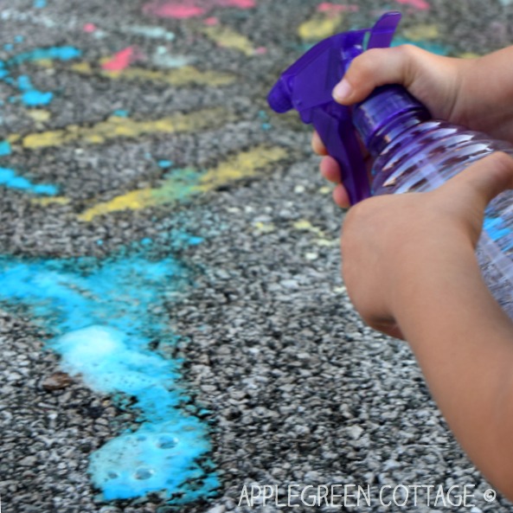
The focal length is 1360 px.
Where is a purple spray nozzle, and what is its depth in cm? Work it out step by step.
Location: (321, 102)
Endpoints: (336, 35), (350, 201)
Span in the image = √((350 - 336)² + (201 - 35)²) = 167 px
Actual span ≈ 9.1 cm
Depth = focal length × actual span / span in the image = 1360 × 9.1 / 167 = 74.1 cm
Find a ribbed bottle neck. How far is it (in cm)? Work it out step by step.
Location: (387, 117)
Endpoints: (359, 133), (416, 99)
Span in the image = √((416 - 359)² + (133 - 99)²) = 66 px
Actual span ≈ 3.4 cm
Depth = focal length × actual span / span in the image = 1360 × 3.4 / 66 = 70.1 cm
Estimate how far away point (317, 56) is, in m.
0.743
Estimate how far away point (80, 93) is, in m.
1.002
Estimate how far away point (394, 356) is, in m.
0.781
